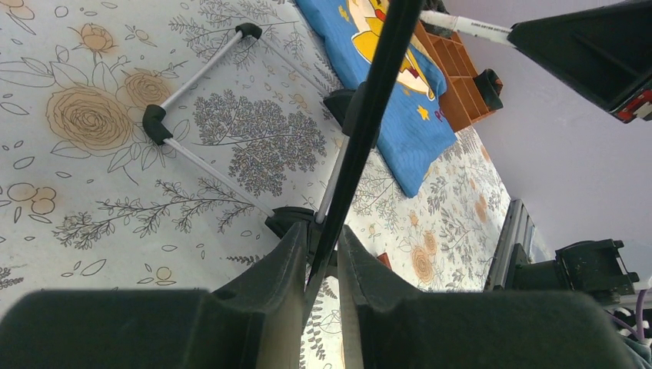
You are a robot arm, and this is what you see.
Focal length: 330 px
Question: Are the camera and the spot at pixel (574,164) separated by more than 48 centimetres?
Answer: Yes.

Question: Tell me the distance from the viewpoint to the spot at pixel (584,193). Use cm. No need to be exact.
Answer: It's 74 centimetres away.

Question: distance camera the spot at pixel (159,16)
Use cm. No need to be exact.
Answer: 24 centimetres.

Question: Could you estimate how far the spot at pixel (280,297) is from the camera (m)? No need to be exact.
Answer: It's roughly 0.07 metres from the lens.

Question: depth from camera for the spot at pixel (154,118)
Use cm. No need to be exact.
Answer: The spot at pixel (154,118) sits about 20 centimetres away.

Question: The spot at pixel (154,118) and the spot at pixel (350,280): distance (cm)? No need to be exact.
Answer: It's about 17 centimetres.

